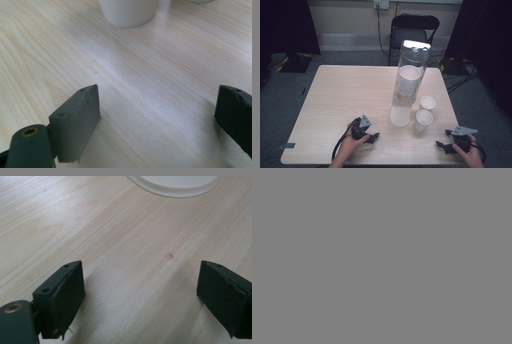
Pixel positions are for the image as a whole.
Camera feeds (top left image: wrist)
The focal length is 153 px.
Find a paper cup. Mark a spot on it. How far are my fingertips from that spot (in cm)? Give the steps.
Where the fingertips would meet: at (156, 92), depth ≈ 11.2 cm
Paper cup: at (129, 12), depth ≈ 13.4 cm
Forward = object depth − fingertip depth = 13.4 − 11.2 = 2.2 cm
Right of the fingertips ≈ -2.2 cm
Down from the fingertips ≈ -7.0 cm
Total distance = √(forward² + right² + down²) = √(2.2² + (-2.2)² + (-7.0)²) = 7.7 cm
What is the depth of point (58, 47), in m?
0.137
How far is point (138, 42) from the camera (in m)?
0.138
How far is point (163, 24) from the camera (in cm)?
14.8
